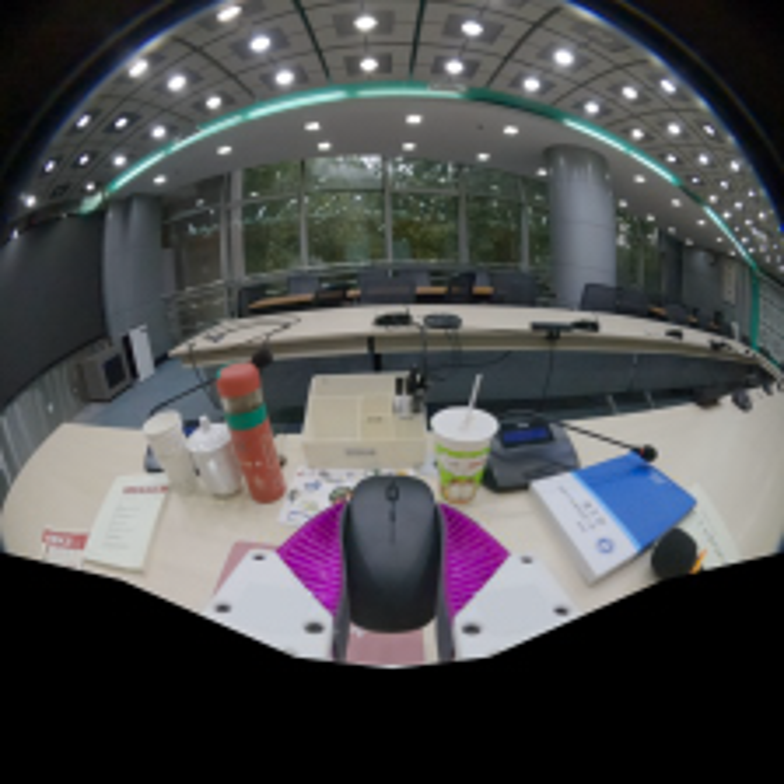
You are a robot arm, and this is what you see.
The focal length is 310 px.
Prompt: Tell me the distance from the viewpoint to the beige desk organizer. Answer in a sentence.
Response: Seen from the camera, the beige desk organizer lies at a depth of 56.2 centimeters.

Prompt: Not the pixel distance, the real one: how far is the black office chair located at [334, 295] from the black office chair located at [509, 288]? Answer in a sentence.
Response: Measured in 3D, the distance from the black office chair located at [334, 295] to the black office chair located at [509, 288] is 174.7 centimeters.

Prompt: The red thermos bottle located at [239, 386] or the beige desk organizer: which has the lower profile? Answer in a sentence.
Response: The one that's less tall is the beige desk organizer.

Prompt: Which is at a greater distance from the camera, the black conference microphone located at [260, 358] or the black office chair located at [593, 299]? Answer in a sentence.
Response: In this photo, of the black conference microphone located at [260, 358] and the black office chair located at [593, 299], the more distant one is the black office chair.

